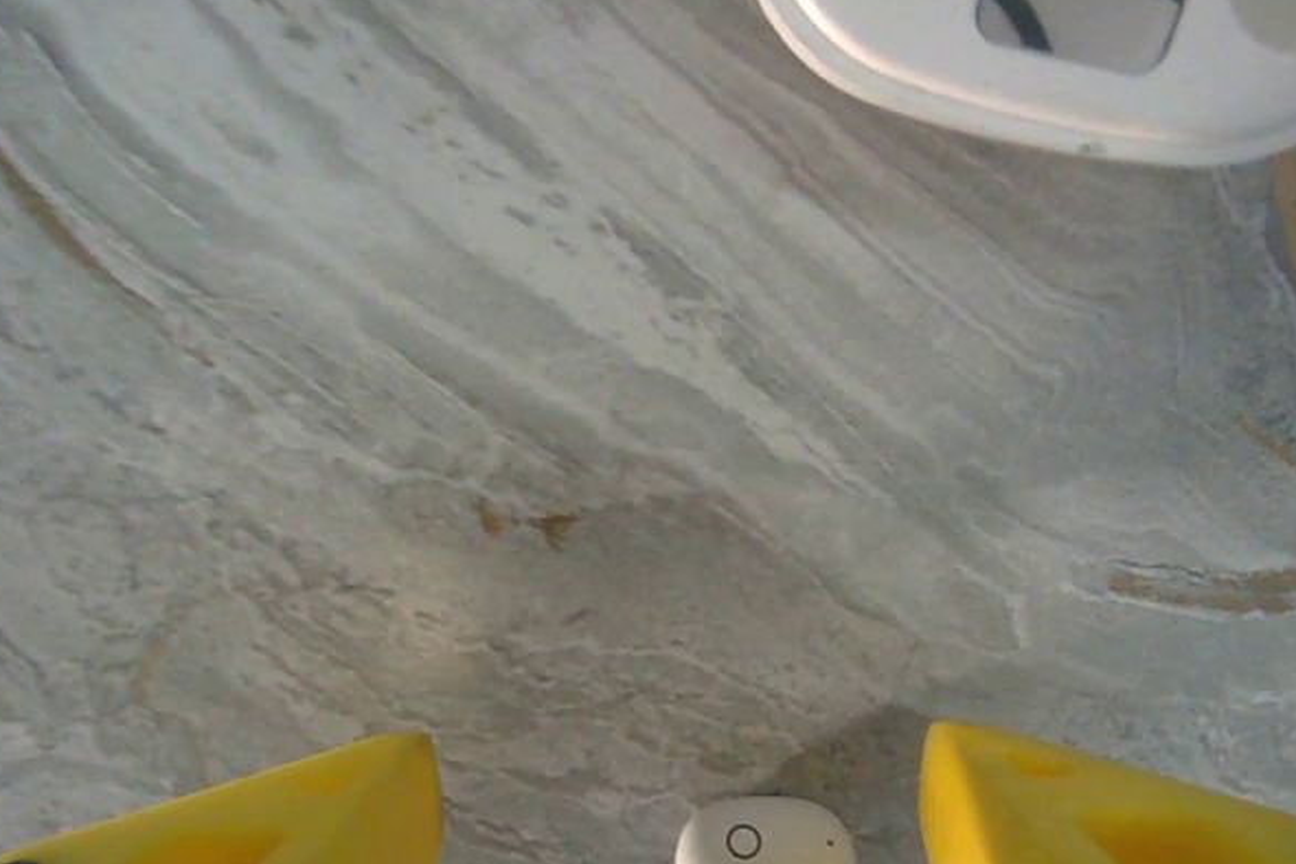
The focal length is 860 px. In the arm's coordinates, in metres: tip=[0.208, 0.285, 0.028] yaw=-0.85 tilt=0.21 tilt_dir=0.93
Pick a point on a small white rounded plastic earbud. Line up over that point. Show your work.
Small white rounded plastic earbud: pixel (764, 862)
Where the gripper would land: (685, 707)
Offset right in the image ~ 0.010 m
Offset up in the image ~ -0.016 m
Image right, in the arm's axes = (cos(yaw), sin(yaw)) = (cos(-0.85), sin(-0.85)) = (0.660, -0.751)
Image up, in the arm's axes = (-sin(yaw), cos(yaw)) = (0.751, 0.660)
Move = offset right * image right + offset up * image up = 0.010 * (0.660, -0.751) + (-0.016) * (0.751, 0.660) = (-0.005, -0.018) m
Goal = tip + move = (0.208, 0.285) + (-0.005, -0.018) = (0.203, 0.267) m
Length of the move = sqrt((-0.005)**2 + (-0.018)**2) = 0.019 m
Lined up to begin with (within 0.02 m)? 0.019 < 0.02, so yes
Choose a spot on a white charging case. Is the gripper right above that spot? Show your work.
White charging case: pixel (1154, 40)
Where the gripper would land: (685, 707)
Offset right in the image ~ 0.039 m
Offset up in the image ~ 0.071 m
Image right, in the arm's axes = (cos(yaw), sin(yaw)) = (cos(-0.85), sin(-0.85)) = (0.660, -0.751)
Image up, in the arm's axes = (-sin(yaw), cos(yaw)) = (0.751, 0.660)
Move = offset right * image right + offset up * image up = 0.039 * (0.660, -0.751) + 0.071 * (0.751, 0.660) = (0.079, 0.018) m
Goal = tip + move = (0.208, 0.285) + (0.079, 0.018) = (0.287, 0.303) m
Length of the move = sqrt(0.079**2 + 0.018**2) = 0.081 m
Lined up (within 0.02 m)? 0.081 >= 0.02, so no
